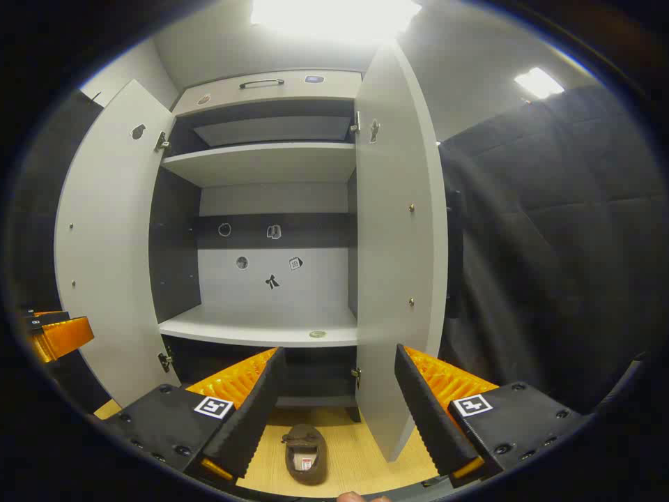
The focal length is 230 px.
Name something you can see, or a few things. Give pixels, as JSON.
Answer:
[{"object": "floor", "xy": [373, 467]}]

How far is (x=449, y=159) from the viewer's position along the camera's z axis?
1.117 m

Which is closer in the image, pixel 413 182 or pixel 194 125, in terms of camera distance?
pixel 413 182

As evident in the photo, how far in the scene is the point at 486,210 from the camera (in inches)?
33.85

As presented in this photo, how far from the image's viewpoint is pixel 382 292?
0.269 meters

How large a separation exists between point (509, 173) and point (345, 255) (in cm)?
85.4

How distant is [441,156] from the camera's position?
1.193 m

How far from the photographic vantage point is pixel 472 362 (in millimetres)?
777

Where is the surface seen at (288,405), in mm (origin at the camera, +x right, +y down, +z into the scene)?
(-106, 387, 375)

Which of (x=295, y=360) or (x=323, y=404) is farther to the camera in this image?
(x=295, y=360)

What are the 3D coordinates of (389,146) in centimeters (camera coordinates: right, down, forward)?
(6.5, -14.1, 23.2)

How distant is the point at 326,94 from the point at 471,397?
60.5cm

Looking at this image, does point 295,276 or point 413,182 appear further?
point 295,276

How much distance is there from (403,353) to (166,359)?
1.672 ft

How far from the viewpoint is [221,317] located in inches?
19.63

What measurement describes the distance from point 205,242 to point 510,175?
4.134 ft

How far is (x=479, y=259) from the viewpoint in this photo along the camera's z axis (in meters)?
0.894

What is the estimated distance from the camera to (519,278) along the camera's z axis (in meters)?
0.660
